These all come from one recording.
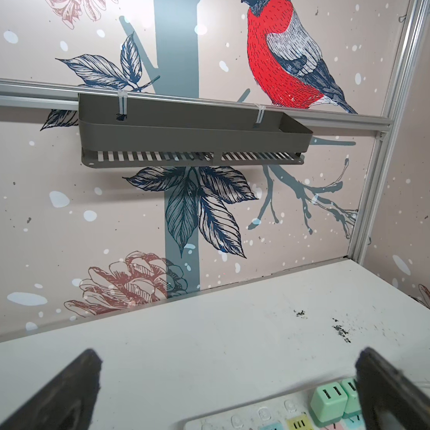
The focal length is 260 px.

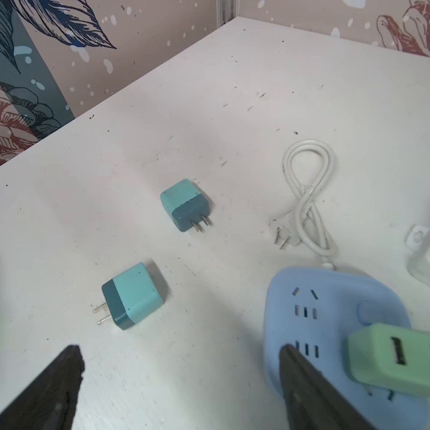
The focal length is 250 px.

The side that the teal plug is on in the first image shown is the right.
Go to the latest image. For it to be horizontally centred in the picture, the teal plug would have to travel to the right.
